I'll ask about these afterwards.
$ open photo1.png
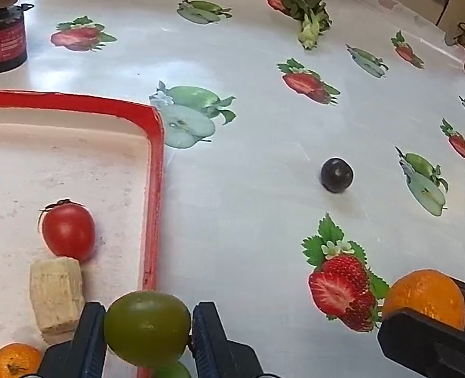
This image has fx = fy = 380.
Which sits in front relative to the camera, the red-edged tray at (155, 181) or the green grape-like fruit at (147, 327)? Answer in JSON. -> {"value": "green grape-like fruit"}
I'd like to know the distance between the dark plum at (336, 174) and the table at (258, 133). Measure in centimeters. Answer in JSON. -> {"value_cm": 8.1}
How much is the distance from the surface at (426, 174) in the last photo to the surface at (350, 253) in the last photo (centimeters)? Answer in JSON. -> {"value_cm": 18.8}
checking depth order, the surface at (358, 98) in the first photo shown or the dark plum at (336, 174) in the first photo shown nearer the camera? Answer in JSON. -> {"value": "dark plum at (336, 174) in the first photo shown"}
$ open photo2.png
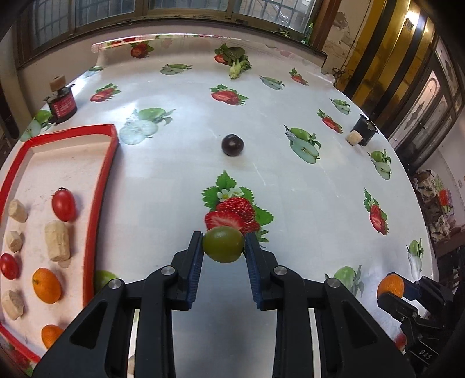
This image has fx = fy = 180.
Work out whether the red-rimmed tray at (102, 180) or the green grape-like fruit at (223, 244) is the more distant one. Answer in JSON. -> {"value": "red-rimmed tray"}
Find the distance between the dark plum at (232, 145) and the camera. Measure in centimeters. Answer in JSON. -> {"value_cm": 21.9}
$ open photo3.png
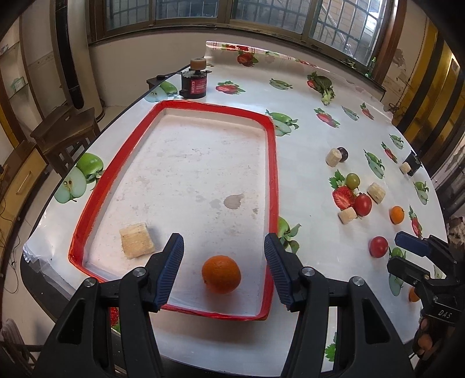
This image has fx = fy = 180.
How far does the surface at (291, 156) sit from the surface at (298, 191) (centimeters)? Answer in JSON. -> {"value_cm": 7.1}
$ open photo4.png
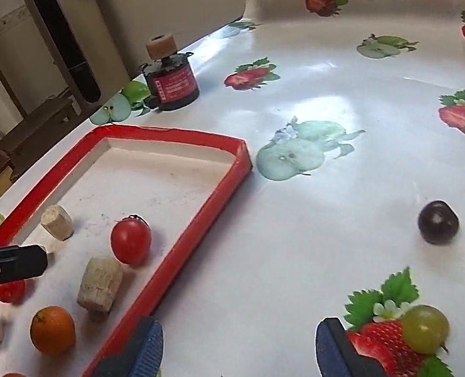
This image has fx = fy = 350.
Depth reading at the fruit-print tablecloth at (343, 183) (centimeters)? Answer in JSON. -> {"value_cm": 26.9}
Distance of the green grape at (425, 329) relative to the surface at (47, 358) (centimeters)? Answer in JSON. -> {"value_cm": 25.1}
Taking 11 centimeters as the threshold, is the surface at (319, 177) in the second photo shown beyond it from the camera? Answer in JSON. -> {"value": true}
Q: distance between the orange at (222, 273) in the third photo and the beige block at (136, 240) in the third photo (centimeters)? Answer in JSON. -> {"value_cm": 8.4}
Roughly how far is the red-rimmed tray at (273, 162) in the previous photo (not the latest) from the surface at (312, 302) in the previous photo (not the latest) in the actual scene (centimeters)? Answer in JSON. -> {"value_cm": 19.5}
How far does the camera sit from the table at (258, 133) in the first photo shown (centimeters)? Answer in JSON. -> {"value_cm": 34.2}
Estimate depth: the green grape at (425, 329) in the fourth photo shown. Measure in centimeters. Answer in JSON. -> {"value_cm": 15.3}
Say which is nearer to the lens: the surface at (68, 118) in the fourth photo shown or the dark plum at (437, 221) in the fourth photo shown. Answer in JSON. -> {"value": "dark plum at (437, 221) in the fourth photo shown"}
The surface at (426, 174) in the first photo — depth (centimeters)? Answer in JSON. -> {"value_cm": 39.5}
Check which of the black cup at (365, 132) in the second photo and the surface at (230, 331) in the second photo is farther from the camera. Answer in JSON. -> {"value": "black cup at (365, 132) in the second photo"}
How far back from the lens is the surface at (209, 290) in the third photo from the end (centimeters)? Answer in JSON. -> {"value_cm": 14.3}
